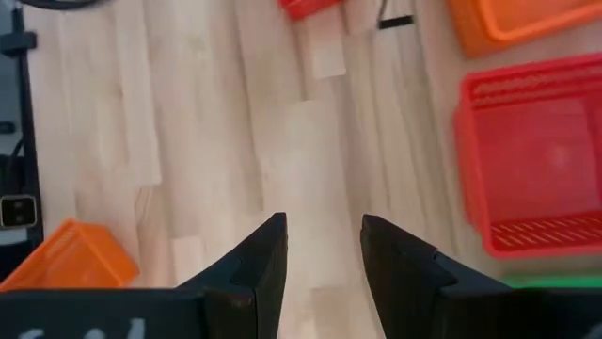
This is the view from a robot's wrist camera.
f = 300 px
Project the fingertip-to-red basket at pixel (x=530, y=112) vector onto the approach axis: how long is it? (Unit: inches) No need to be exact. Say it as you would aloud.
Six inches.
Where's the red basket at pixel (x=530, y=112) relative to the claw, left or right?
Right.
